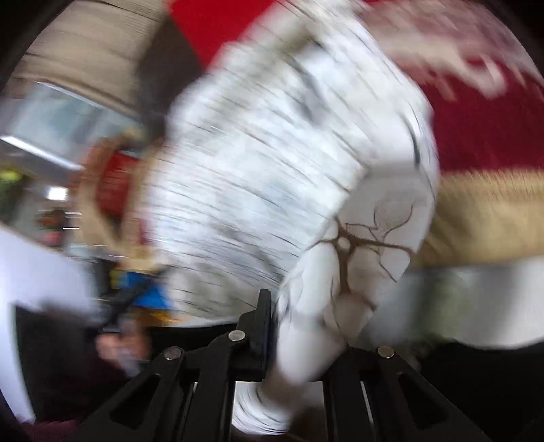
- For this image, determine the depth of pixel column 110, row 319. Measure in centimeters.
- approx. 27.1cm
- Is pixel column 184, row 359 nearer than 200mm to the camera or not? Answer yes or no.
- yes
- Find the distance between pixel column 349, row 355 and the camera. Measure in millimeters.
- approx. 63mm
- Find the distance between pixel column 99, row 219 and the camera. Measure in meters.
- approx. 0.639m
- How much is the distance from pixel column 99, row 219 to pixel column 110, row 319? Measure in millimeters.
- approx. 613mm
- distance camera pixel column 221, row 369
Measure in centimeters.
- approx. 5.8cm
